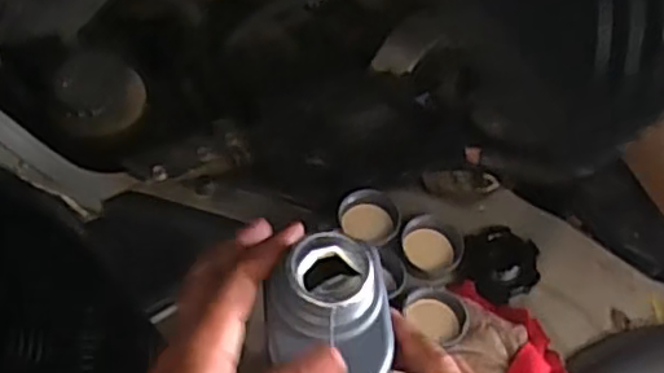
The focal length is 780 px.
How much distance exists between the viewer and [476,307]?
60.3 cm

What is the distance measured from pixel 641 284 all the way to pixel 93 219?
44.9 centimetres

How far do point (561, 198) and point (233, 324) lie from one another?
420mm

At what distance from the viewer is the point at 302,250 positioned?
382 mm

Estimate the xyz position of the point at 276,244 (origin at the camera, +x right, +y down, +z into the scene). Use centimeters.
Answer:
(-2.9, 3.0, 40.5)

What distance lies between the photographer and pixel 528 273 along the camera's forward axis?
2.012ft

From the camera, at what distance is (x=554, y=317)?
0.610 m

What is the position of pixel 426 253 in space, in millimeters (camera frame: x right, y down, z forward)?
(77, 55, 637)

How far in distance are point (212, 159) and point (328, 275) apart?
309mm

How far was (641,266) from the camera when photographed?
65.9 centimetres

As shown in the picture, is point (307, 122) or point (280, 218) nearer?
point (280, 218)

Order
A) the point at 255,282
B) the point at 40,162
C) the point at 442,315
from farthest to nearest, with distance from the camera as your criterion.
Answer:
the point at 40,162 → the point at 442,315 → the point at 255,282

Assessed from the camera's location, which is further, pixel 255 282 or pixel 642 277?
pixel 642 277

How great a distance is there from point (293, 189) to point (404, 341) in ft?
0.908

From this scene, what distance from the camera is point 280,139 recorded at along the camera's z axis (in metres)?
0.727

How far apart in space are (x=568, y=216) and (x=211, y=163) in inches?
12.49

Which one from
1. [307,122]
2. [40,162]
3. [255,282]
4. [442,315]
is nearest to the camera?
[255,282]

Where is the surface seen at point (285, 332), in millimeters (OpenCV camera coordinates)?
(-23, 72, 382)

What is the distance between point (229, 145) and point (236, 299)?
0.313m

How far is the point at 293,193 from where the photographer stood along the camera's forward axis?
0.649m

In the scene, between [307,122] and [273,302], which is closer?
[273,302]

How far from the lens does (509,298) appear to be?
0.613 m

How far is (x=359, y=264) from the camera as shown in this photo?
0.381 m
